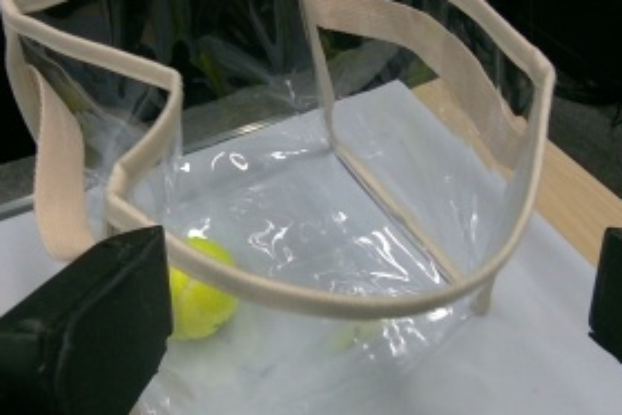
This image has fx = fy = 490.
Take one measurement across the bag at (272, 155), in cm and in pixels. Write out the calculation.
Physical size: about 22.5 cm
Endpoints: (51, 255), (525, 42)
Size in pixels = sqrt((525 - 51)^2 + (255 - 42)^2) = 520 px
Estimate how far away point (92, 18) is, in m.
0.28
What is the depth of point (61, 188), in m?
0.24
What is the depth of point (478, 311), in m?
0.35
